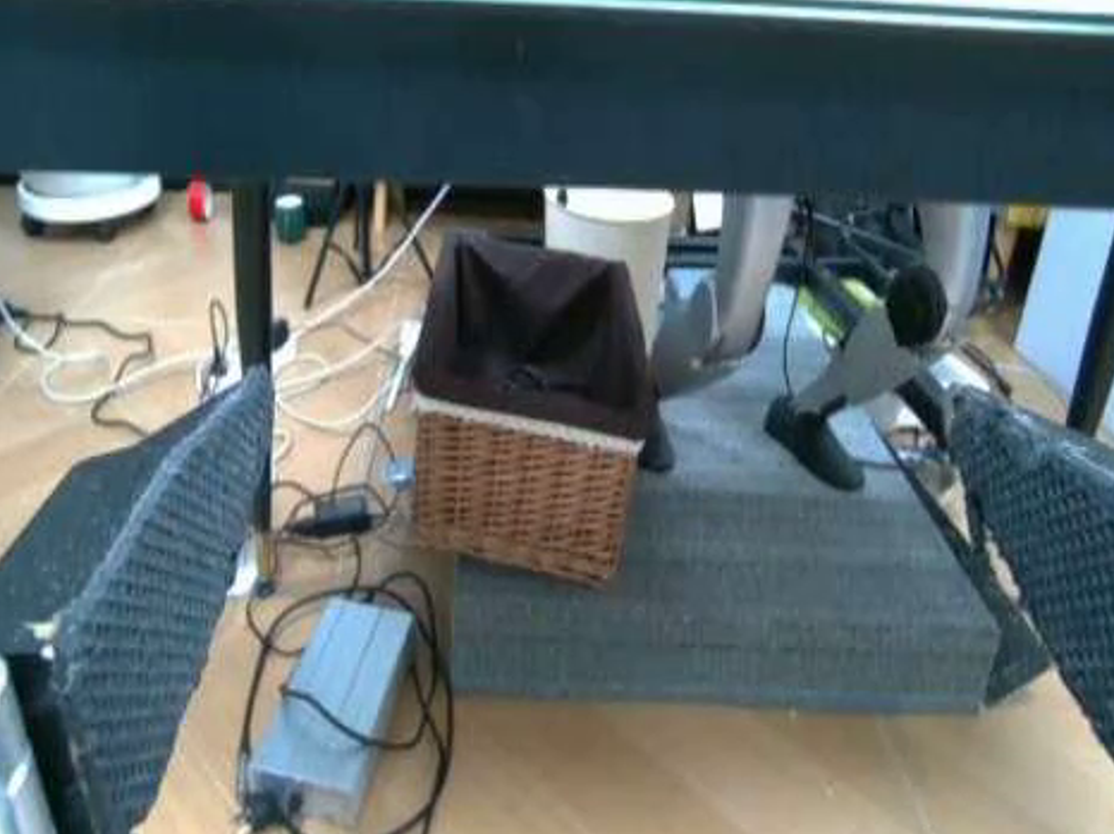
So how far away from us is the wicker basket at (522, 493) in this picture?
About 102.6 centimeters
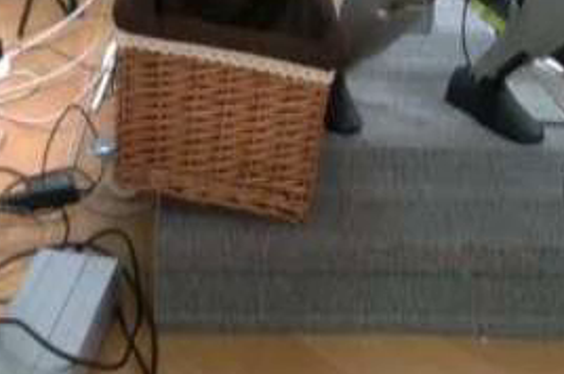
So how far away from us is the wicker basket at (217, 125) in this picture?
About 94.5 centimeters
